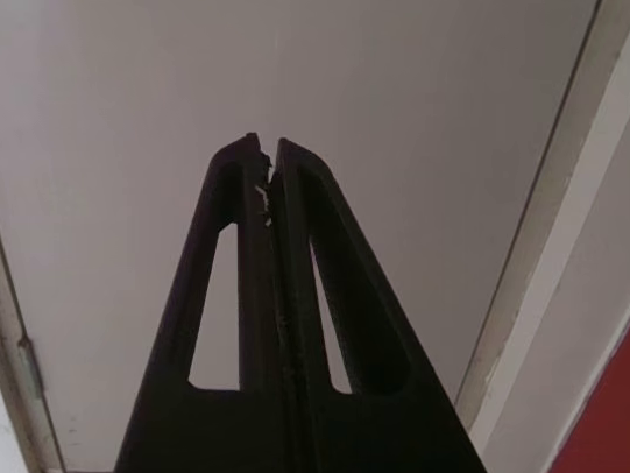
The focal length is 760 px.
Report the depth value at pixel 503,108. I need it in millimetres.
Roughly 665 millimetres from the viewpoint.
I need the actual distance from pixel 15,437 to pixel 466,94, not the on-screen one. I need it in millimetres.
The distance is about 649 millimetres.
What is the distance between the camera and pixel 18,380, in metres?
The depth is 0.850 metres.
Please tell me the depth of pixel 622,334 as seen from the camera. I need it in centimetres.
Approximately 83.1 centimetres.
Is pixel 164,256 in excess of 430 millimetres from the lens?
yes
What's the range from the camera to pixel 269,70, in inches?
Roughly 23.9 inches from the viewpoint.
